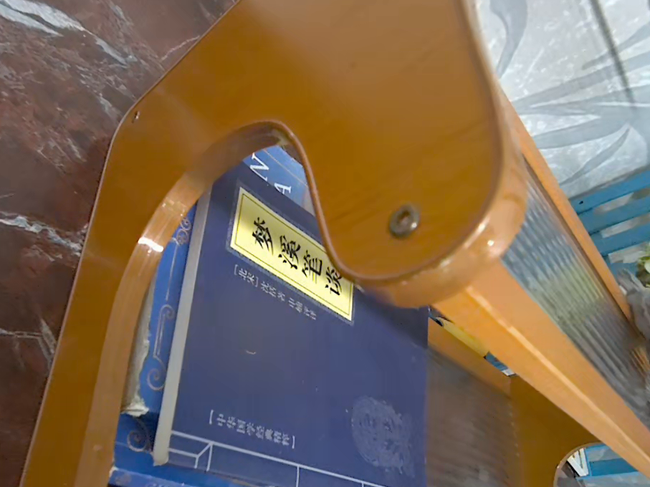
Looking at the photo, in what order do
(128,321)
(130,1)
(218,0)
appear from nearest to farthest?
(128,321) → (130,1) → (218,0)

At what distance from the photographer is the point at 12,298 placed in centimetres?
17.4

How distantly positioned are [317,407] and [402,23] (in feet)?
0.524

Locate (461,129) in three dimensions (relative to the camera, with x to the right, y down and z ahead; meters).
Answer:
(0.026, -0.020, 0.097)

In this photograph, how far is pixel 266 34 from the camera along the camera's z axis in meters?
0.167

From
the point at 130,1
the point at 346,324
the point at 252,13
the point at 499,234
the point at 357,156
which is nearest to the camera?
the point at 499,234

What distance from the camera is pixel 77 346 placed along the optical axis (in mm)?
165

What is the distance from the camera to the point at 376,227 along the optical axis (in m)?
0.098

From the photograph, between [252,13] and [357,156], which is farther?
[252,13]

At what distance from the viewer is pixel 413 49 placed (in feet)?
0.375

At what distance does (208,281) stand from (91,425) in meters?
0.068

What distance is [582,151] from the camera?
0.617m

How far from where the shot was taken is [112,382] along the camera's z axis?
0.151 meters

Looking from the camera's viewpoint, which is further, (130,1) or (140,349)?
(130,1)

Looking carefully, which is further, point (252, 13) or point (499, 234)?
point (252, 13)

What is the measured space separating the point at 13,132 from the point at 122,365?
11.6 cm

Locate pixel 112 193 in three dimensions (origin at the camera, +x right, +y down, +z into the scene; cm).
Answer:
(-9.5, -2.0, 20.7)

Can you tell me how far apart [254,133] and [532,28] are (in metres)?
0.439

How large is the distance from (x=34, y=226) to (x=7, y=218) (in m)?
0.010

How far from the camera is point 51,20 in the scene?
240 mm

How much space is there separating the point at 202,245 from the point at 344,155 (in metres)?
0.100

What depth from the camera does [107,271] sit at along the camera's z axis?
17.5cm

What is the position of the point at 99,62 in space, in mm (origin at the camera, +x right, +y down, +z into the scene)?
(-122, -91, 255)
